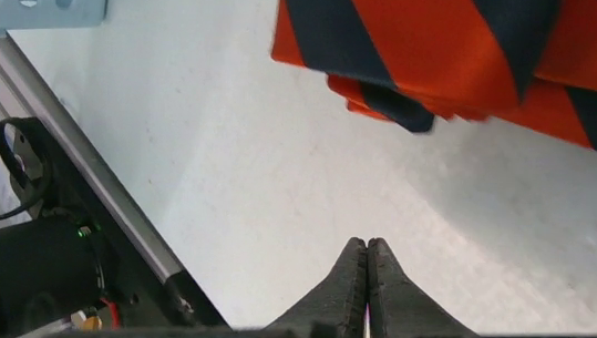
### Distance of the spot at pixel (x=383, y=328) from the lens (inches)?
3

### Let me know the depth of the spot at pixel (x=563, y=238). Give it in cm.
14

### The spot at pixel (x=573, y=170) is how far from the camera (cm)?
13

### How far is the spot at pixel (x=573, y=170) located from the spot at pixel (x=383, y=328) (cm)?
9

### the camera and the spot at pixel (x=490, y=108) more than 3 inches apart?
yep

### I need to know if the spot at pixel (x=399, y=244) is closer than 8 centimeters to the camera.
nope

